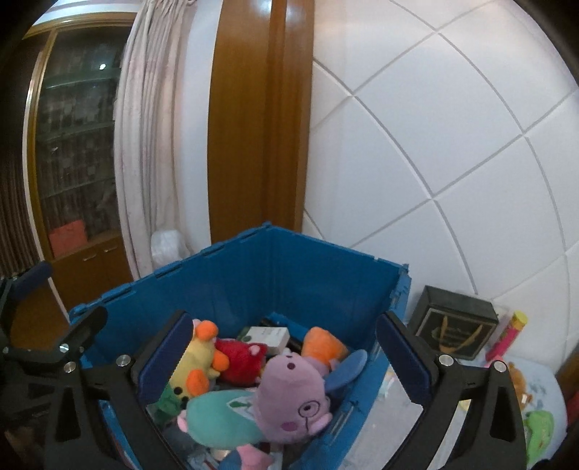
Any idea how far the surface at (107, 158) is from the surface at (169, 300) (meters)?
1.348 m
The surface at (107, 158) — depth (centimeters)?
104.9 cm
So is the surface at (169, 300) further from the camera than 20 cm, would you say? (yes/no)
Yes
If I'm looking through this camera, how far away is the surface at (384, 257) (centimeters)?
72.0 cm
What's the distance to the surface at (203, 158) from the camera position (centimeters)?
112.3 cm
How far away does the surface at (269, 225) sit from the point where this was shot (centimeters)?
63.2 cm
